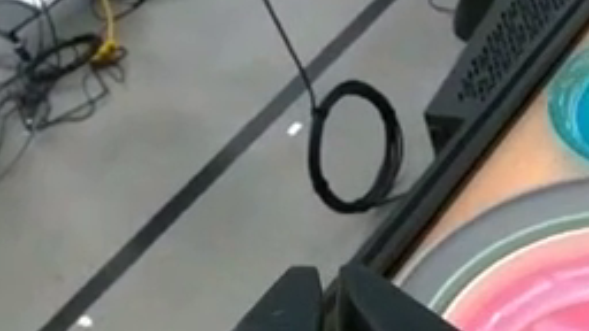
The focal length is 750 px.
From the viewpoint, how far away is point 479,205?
47.0 cm

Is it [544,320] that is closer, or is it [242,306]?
[544,320]

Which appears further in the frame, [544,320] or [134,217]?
[134,217]

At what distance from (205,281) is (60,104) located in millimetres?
1079

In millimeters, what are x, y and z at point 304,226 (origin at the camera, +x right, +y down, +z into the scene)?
(21, 142, 1730)

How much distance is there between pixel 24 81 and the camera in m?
2.556

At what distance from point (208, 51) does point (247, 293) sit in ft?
3.358

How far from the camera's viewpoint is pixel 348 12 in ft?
7.610

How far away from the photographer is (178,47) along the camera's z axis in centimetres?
250.1

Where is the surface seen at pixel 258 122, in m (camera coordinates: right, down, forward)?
(-0.103, -0.117, 2.071)

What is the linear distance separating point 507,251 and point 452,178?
8.5cm

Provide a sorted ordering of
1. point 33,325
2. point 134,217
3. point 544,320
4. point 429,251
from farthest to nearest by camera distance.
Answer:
point 134,217
point 33,325
point 429,251
point 544,320

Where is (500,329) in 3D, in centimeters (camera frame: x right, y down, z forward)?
(10.1, 8.2, 37.2)

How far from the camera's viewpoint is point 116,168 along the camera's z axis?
212.9 centimetres

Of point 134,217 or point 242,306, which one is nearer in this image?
point 242,306

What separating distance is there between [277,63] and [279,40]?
0.122 meters

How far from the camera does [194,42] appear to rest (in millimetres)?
2493

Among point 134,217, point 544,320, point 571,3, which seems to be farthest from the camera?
point 134,217

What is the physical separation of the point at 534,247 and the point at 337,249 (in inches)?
49.84

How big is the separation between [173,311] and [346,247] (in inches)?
16.34

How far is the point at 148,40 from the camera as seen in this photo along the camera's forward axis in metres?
2.604

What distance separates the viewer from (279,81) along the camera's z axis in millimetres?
2174

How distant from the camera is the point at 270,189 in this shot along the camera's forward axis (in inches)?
73.18
